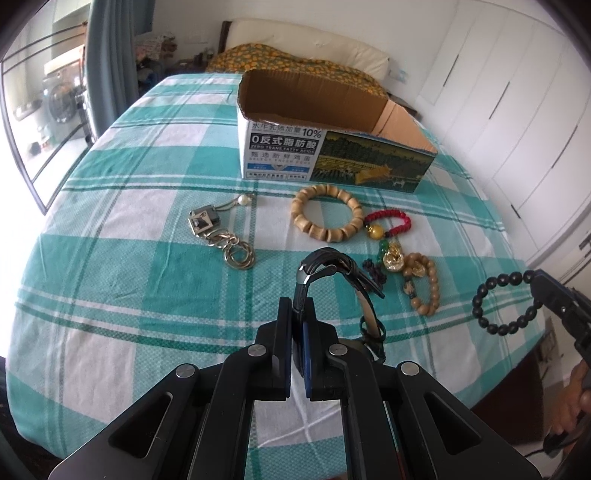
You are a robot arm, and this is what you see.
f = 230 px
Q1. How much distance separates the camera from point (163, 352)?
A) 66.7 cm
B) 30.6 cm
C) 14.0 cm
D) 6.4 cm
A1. C)

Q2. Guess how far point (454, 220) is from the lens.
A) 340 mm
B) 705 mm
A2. A)

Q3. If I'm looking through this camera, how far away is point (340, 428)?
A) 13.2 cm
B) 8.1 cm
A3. A)

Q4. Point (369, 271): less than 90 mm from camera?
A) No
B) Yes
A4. A)

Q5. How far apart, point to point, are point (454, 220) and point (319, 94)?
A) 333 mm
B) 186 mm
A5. A)

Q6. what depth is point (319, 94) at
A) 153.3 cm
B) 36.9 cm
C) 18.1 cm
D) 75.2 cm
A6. B)

